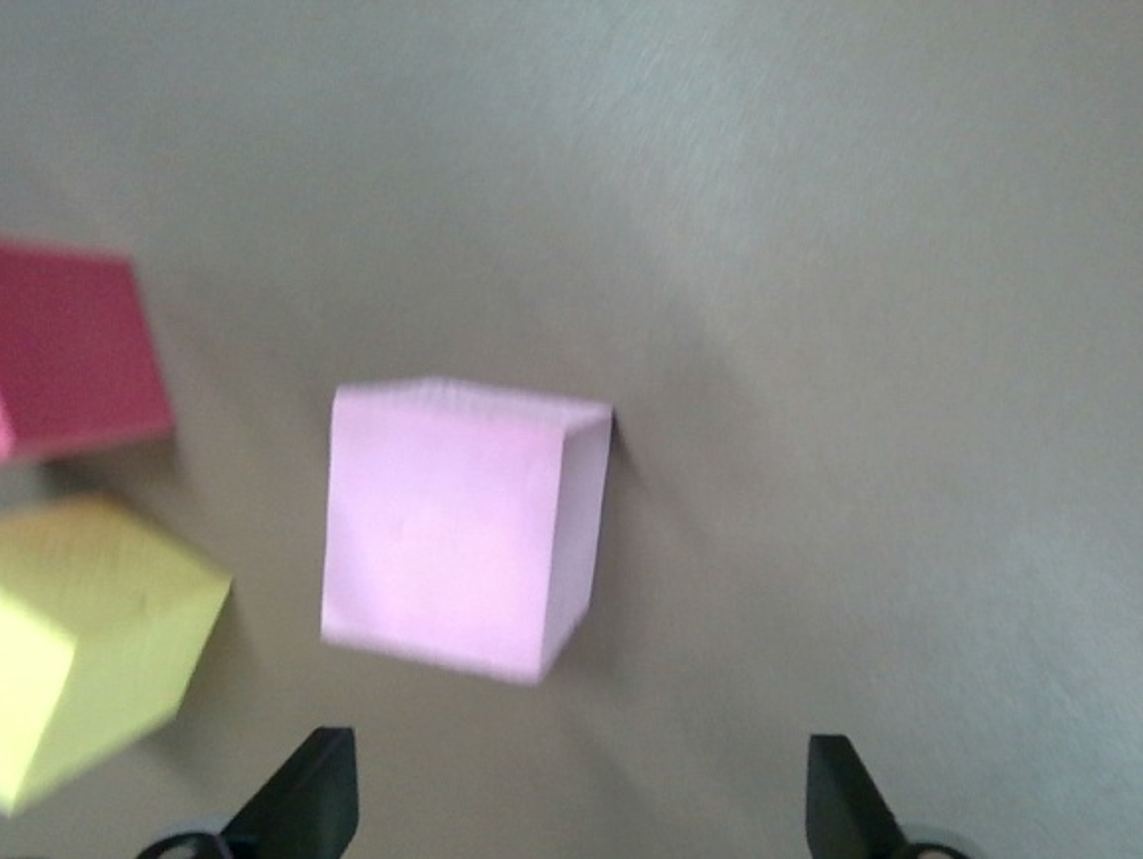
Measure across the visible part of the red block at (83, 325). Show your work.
Actual size ~ 6.3 cm
Edges: (83, 252), (83, 450)
Apparent size = 450 - 252 = 198 px
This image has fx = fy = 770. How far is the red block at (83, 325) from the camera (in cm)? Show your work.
Depth = focal length * actual size / apparent size = 770 * 6.3 / 198 = 24.5 cm
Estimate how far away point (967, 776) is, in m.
0.238
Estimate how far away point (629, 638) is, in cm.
24.9
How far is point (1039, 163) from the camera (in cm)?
20.6
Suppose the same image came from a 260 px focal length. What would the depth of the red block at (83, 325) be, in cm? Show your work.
Depth = focal length * actual size / apparent size = 260 * 6.3 / 198 = 8.3 cm
